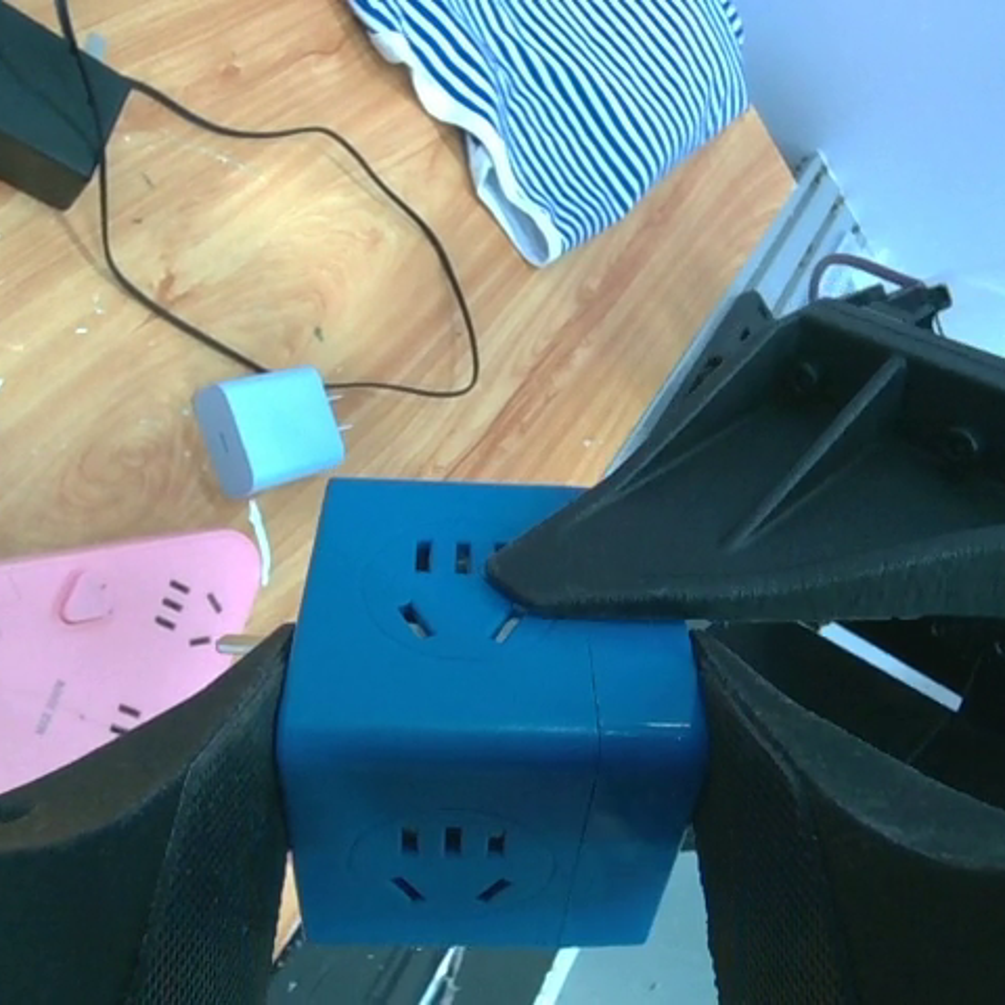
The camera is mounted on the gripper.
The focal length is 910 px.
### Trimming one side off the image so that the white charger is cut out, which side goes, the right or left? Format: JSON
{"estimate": "left"}

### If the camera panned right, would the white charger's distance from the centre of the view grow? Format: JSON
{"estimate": "yes"}

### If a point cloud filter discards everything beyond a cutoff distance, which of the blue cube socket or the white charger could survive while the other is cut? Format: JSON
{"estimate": "the blue cube socket"}

